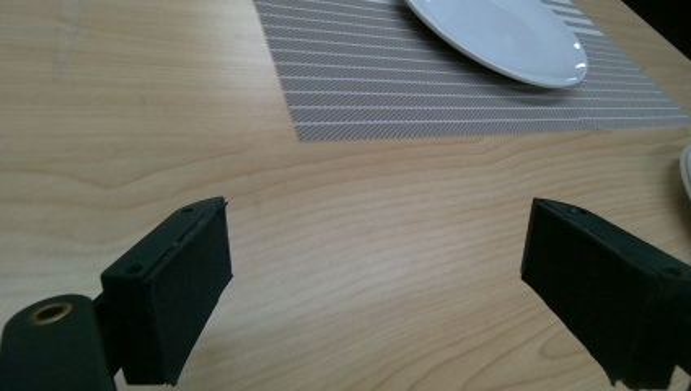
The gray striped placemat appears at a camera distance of twenty-four centimetres.
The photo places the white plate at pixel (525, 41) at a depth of thirty-six centimetres.
